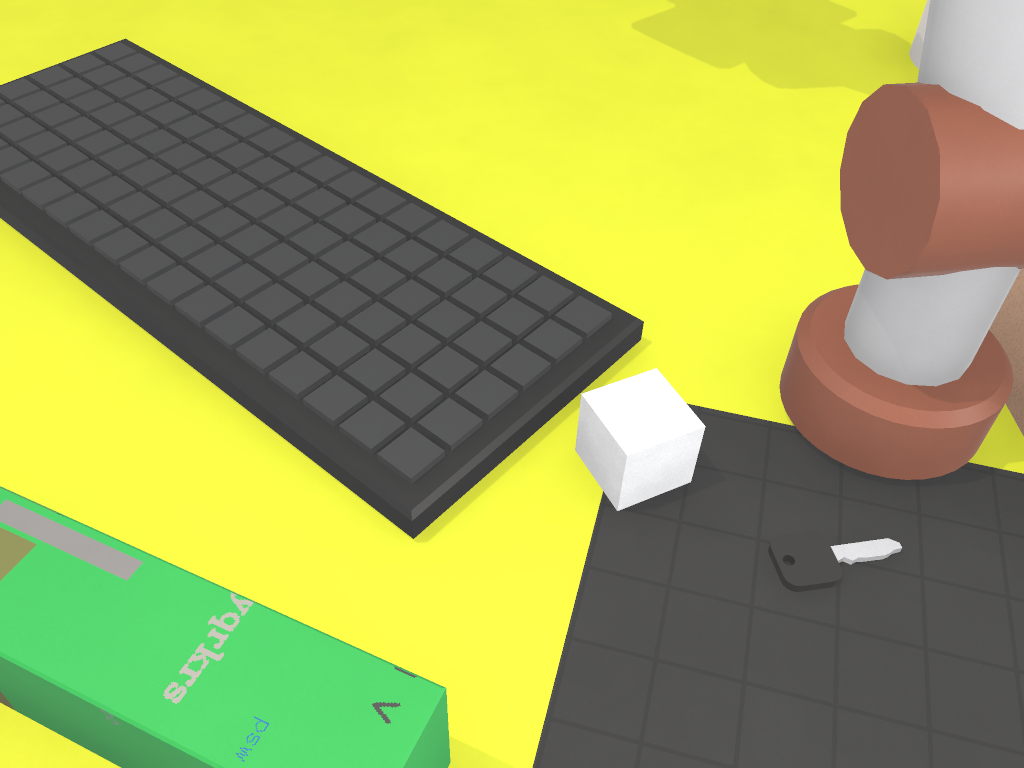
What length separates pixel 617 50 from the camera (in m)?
0.558

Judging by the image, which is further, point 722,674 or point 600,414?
point 600,414

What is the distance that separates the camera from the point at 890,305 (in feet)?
0.984

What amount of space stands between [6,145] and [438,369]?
0.846 ft

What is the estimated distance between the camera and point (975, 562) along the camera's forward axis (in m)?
0.305

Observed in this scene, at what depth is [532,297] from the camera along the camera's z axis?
0.369 m

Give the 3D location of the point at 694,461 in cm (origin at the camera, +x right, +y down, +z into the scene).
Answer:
(6.3, 2.7, 31.7)

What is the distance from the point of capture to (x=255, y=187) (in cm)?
41.8

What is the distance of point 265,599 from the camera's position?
0.289 m

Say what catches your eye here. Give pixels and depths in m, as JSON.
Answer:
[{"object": "keyboard", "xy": [299, 278], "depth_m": 0.373}]

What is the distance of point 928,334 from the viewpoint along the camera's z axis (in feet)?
0.974

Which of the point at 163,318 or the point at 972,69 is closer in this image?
the point at 972,69

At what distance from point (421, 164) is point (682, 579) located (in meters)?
0.261

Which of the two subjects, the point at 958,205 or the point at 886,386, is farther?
the point at 886,386

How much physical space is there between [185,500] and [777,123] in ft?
1.197

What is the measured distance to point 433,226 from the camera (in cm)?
40.0

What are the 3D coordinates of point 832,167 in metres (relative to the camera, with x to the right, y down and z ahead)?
(0.164, -0.111, 0.472)

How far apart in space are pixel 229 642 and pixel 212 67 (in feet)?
1.320
